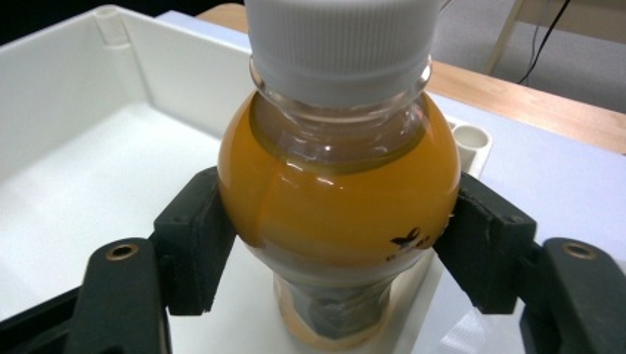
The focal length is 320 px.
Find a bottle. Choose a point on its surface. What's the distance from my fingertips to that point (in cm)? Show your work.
Where the fingertips would meet: at (337, 201), depth ≈ 11.2 cm
Bottle: at (337, 161), depth ≈ 6.7 cm
Forward = object depth − fingertip depth = 6.7 − 11.2 = -4.5 cm
Right of the fingertips ≈ -0.4 cm
Down from the fingertips ≈ -1.2 cm
Total distance = √(forward² + right² + down²) = √((-4.5)² + (-0.4)² + (-1.2)²) = 4.7 cm
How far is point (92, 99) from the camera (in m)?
0.260
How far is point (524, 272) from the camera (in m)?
0.072
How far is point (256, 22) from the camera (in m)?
0.057
